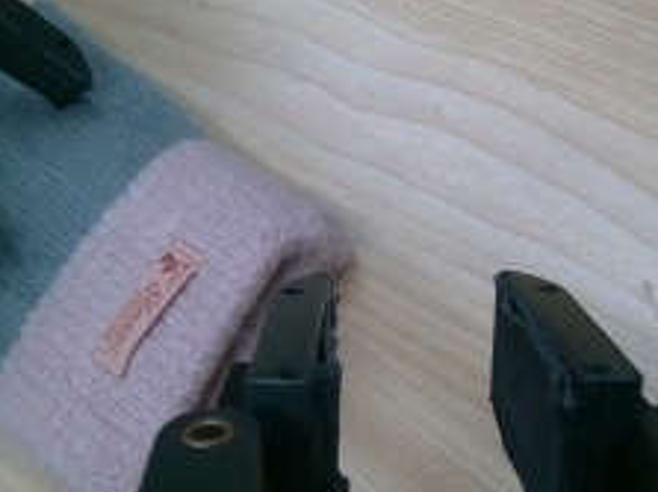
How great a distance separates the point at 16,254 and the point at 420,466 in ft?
0.41

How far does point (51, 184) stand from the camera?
0.19 meters

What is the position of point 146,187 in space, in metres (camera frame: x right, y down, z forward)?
(-0.044, -0.014, 0.157)

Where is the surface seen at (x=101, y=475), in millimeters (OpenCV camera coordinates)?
(-47, 47, 132)

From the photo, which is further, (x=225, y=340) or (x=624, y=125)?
(x=624, y=125)

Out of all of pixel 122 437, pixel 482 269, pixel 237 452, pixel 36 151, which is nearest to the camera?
pixel 237 452

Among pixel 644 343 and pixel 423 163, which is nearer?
pixel 644 343

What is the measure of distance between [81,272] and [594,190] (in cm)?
13.2

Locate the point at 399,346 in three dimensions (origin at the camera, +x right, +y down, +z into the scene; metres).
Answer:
(0.019, 0.026, 0.164)

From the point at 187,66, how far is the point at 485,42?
0.10 meters

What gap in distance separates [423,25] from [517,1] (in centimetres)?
2.9

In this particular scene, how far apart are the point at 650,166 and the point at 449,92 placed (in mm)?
59

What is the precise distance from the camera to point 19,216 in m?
0.19

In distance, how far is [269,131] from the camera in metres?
0.20

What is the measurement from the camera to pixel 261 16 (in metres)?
0.21

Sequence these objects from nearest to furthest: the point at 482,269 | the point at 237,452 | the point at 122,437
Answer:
the point at 237,452 < the point at 122,437 < the point at 482,269

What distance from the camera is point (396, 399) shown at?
0.523 ft

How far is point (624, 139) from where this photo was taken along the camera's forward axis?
6.77 inches

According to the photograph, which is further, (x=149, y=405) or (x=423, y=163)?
(x=423, y=163)

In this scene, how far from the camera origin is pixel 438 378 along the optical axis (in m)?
0.16

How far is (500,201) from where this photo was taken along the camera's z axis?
0.17 m

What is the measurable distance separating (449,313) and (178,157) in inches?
3.10

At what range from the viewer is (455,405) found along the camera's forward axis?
15.6cm
